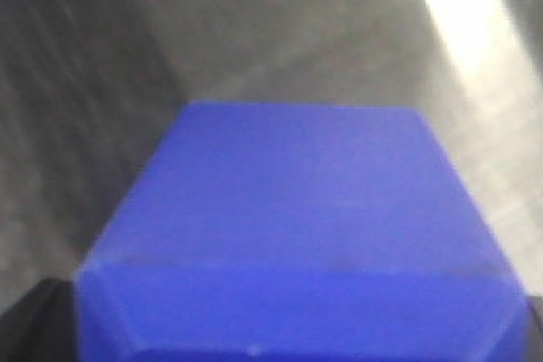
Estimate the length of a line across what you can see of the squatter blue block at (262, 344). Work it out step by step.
Actual span: about 4.5 cm
Edges: (82, 344), (521, 344)
Span in the image = 521 - 82 = 439 px
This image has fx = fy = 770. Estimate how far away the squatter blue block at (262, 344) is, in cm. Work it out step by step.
Depth = focal length * actual span / span in the image = 770 * 4.5 / 439 = 7.9 cm
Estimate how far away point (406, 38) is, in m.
0.23
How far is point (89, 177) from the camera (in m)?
0.23
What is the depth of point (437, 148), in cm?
12.6
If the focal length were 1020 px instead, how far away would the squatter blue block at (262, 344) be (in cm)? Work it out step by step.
Depth = focal length * actual span / span in the image = 1020 * 4.5 / 439 = 10.5 cm
